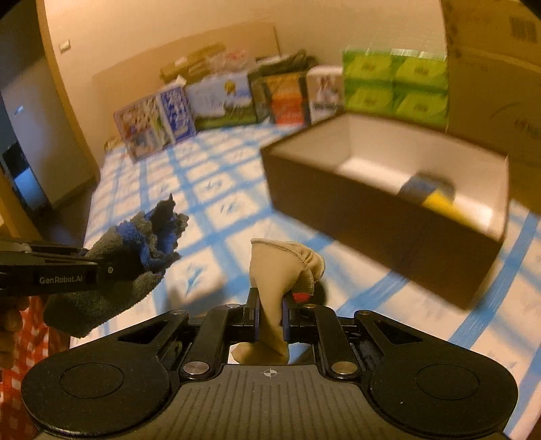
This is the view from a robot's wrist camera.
the surface at (279,110) z-depth (cm) = 78
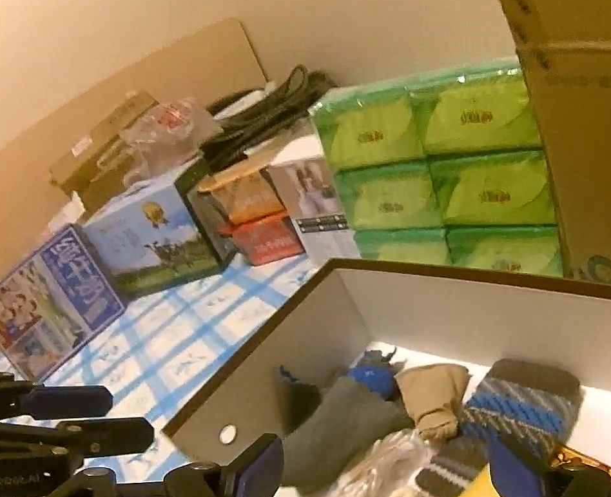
the surface at (227,421) z-depth (cm) = 42
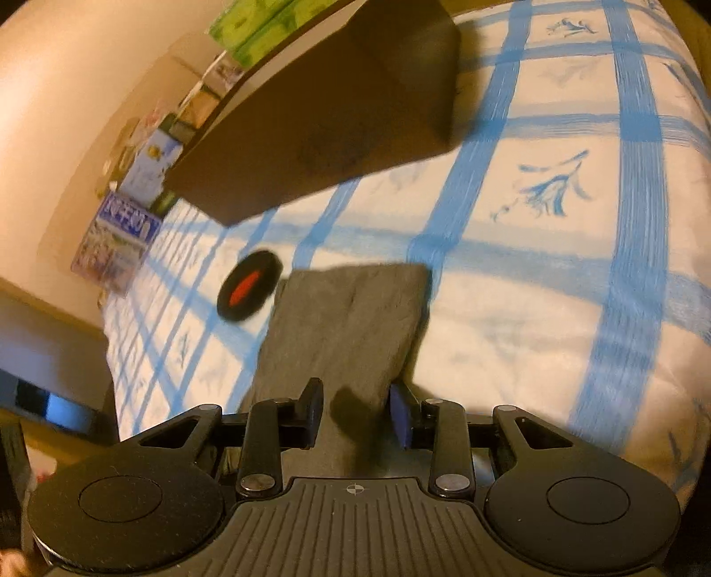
the surface at (392,211) z-depth (cm) = 23
